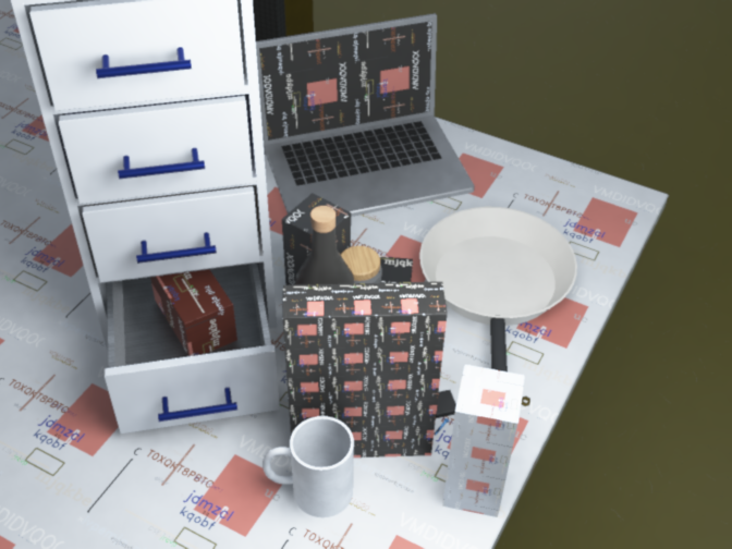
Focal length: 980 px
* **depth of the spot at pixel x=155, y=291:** 145 cm
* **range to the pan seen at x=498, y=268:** 155 cm
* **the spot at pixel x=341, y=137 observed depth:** 176 cm
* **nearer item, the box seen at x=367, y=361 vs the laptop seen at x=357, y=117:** the box
